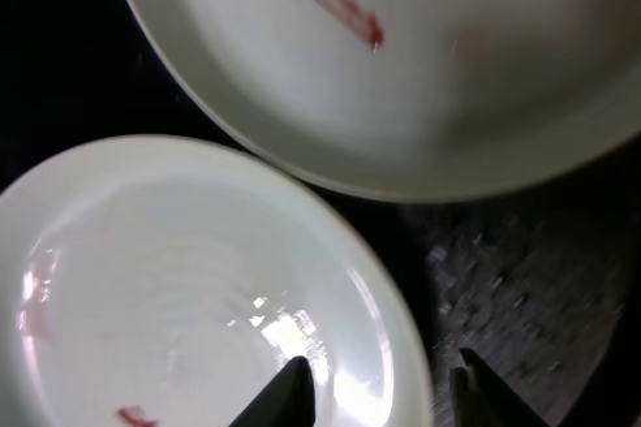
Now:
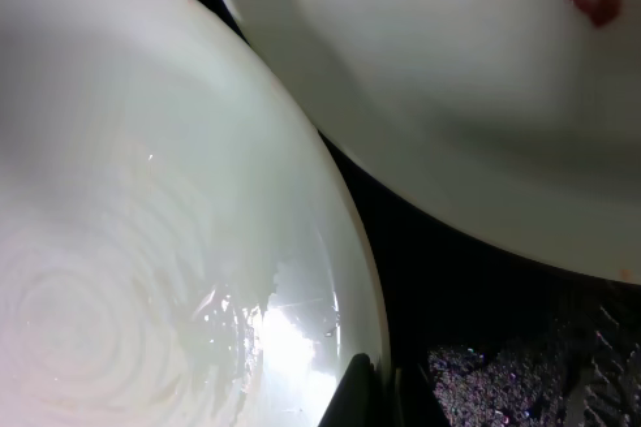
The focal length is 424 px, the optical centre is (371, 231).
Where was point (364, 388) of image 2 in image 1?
on the gripper
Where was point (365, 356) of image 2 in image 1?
on the gripper
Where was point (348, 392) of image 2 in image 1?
on the gripper
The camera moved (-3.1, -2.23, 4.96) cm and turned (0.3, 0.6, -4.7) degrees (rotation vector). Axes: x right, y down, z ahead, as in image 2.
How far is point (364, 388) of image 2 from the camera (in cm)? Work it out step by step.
Same point in image 1: it moves with the camera, so can't triangulate
Estimated depth ≈ 7.5 cm
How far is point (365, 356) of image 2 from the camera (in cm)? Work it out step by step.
Same point in image 1: it moves with the camera, so can't triangulate
Estimated depth ≈ 8.9 cm
